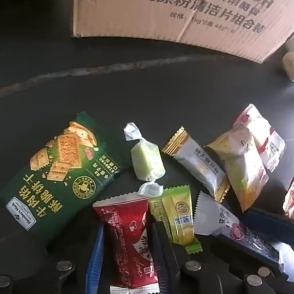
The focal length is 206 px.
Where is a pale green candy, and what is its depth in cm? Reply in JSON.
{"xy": [147, 162], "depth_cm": 13.3}
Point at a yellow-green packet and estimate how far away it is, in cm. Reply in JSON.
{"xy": [177, 219], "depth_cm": 12.9}
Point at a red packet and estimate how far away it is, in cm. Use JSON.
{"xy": [130, 242], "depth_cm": 11.4}
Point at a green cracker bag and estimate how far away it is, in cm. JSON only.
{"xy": [64, 172], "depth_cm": 12.2}
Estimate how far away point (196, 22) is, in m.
0.14
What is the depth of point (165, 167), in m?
0.15
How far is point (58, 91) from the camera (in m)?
0.14
